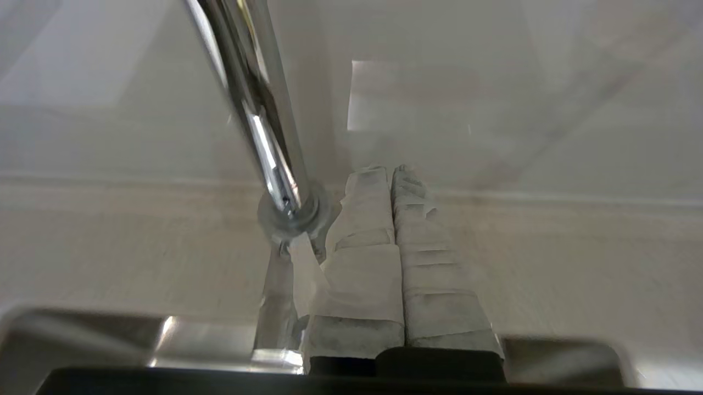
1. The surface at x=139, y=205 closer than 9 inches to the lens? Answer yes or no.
no
